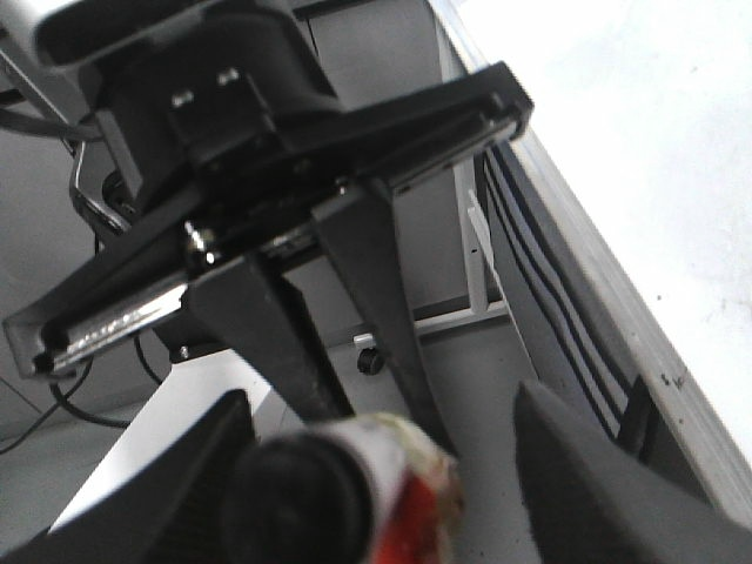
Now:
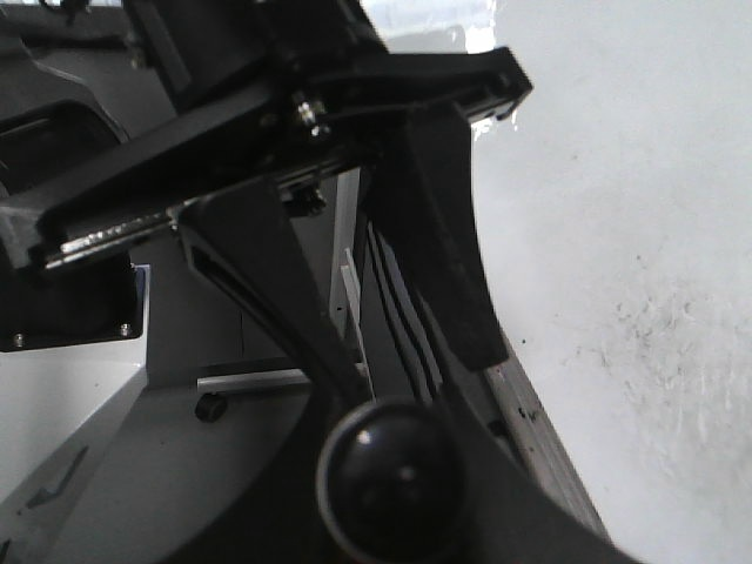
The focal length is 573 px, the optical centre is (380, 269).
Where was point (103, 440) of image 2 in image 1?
[272, 427]
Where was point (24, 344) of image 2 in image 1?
[188, 355]
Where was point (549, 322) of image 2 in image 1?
[685, 273]
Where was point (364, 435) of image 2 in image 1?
moved
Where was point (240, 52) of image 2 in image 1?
moved
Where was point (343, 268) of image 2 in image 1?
[470, 210]
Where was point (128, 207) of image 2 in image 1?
moved
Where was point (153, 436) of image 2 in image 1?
hidden
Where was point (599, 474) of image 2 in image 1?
out of view
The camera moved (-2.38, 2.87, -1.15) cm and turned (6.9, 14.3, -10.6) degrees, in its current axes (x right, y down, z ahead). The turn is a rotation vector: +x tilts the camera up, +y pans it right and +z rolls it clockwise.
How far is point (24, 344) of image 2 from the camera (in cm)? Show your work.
In image 1: (188, 355)
Lens distortion: small
With the camera's turn undone = (188, 355) rotated by (-6.9, -14.3, 10.6) degrees = (-19, 386)
Disparity in x = -19 - 24 = -43 px
Pixels from centre = -19 - 380 = -399 px
Depth = (focal length × move right - pixels from centre × move ahead) / disparity = (573 × (-2.38) - (-399) × (-1.15)) / (-43) = (-1363.74 - 458.85) / (-43) = -1822.59 / (-43) = 42.4 cm
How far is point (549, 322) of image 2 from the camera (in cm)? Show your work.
In image 1: (685, 273)
Lens distortion: small
With the camera's turn undone = (685, 273) rotated by (-6.9, -14.3, 10.6) degrees = (512, 378)
Disparity in y = 378 - 322 = 56 px
Pixels from centre = 378 - 269 = 109 px
Depth = (focal length × move down - pixels from centre × move ahead) / disparity = (573 × 2.87 - 109 × (-1.15)) / 56 = (1644.51 - (-125.35)) / 56 = 1769.86 / 56 = 31.6 cm
